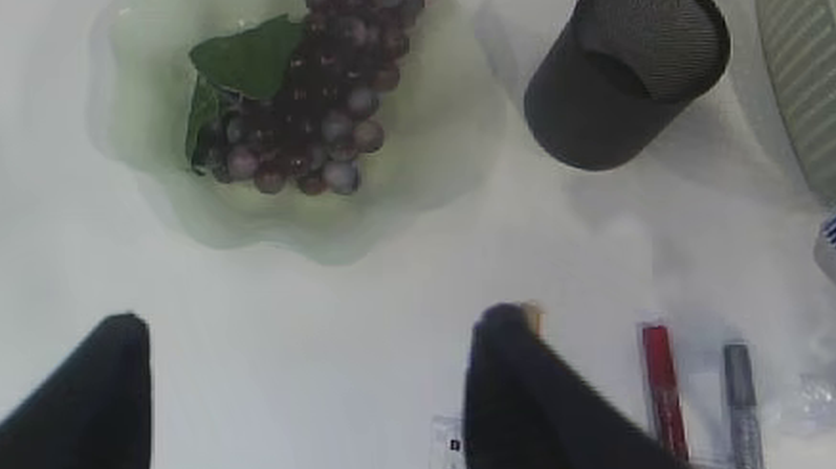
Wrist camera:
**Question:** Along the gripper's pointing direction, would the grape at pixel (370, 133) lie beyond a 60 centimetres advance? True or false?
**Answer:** false

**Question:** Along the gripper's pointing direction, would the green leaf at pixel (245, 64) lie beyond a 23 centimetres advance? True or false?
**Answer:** true

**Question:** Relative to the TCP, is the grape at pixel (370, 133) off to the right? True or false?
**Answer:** true

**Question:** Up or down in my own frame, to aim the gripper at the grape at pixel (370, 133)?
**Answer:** To aim directly at the grape at pixel (370, 133), the end effector must shift, in its own frame, down.

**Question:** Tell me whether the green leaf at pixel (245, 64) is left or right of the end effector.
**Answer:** From what I can see, left.

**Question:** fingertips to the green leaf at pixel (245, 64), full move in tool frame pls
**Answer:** It's 3.1 centimetres left, 8.4 centimetres down and 41.0 centimetres forward in the gripper's frame.

